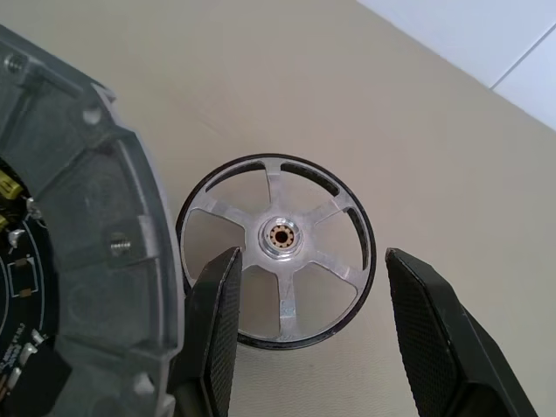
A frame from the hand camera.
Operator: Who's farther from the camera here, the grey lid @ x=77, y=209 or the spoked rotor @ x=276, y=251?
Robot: Farther: the spoked rotor
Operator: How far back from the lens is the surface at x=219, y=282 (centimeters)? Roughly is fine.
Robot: It's 8 centimeters away.
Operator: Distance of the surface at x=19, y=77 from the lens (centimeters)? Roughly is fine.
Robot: Its depth is about 6 centimeters.
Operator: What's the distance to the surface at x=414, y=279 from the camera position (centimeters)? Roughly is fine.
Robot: Approximately 8 centimeters.
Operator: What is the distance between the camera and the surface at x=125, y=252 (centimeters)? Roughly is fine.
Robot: I'd estimate 6 centimeters.
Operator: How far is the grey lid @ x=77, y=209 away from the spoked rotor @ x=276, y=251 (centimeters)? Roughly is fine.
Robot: About 7 centimeters apart.
